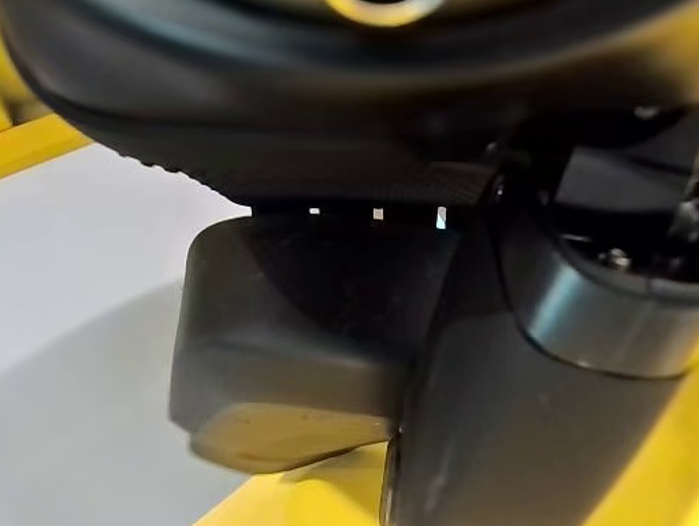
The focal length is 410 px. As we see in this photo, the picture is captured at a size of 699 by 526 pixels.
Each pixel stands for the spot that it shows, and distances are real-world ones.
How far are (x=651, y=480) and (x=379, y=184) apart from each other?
0.092 m

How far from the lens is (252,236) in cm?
9.1

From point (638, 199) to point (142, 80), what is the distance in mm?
70

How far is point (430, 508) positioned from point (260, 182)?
0.231 feet

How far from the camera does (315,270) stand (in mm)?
88

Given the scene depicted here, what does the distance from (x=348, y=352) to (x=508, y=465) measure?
0.114ft

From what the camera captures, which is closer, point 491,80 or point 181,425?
point 491,80

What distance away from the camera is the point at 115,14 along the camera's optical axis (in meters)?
0.052

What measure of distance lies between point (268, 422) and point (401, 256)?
0.047 metres

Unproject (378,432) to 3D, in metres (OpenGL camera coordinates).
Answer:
(0.007, -0.039, -0.092)

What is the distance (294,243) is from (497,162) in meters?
0.046

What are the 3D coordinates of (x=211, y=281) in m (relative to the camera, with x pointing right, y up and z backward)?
(-0.028, -0.004, -0.087)

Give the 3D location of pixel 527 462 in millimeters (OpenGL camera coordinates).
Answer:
(30, -34, -66)

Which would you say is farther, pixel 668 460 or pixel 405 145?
pixel 668 460

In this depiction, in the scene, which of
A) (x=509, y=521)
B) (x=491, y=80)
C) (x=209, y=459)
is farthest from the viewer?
(x=209, y=459)

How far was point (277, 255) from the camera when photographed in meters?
0.089

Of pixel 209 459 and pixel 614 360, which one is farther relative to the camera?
pixel 209 459

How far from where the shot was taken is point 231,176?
0.242 feet

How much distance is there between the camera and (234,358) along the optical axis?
3.24 inches

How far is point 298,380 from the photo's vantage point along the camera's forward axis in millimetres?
83

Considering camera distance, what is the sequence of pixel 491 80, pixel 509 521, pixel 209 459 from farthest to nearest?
1. pixel 209 459
2. pixel 509 521
3. pixel 491 80

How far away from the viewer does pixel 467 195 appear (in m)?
0.077

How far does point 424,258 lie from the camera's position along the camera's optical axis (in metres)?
0.091
